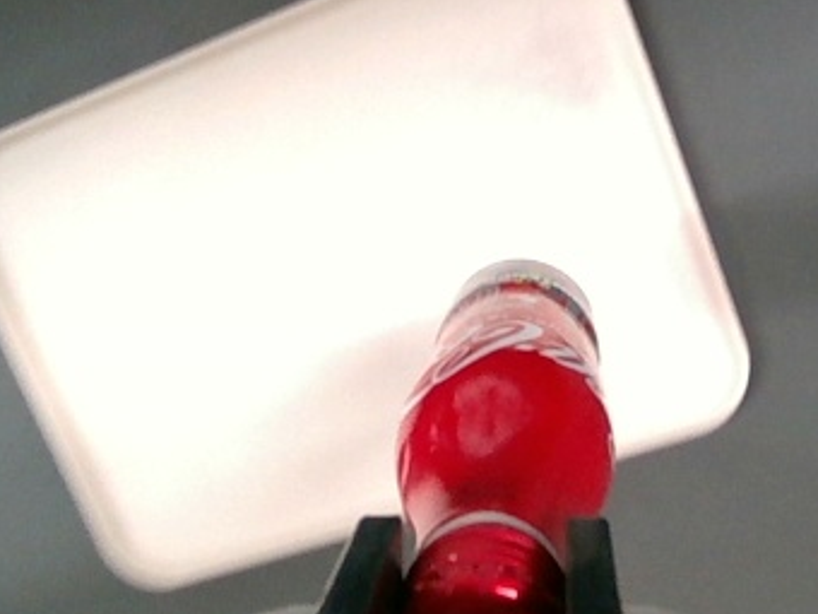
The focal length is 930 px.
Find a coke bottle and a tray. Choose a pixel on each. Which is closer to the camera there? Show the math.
Coke bottle: at (501, 444), depth ≈ 17.3 cm
Tray: at (181, 251), depth ≈ 48.1 cm
Depths: 17.3 < 48.1
Closer to the camera: coke bottle
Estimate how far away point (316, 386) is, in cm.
48.8
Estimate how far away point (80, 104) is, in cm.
47.1
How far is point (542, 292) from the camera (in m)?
0.254
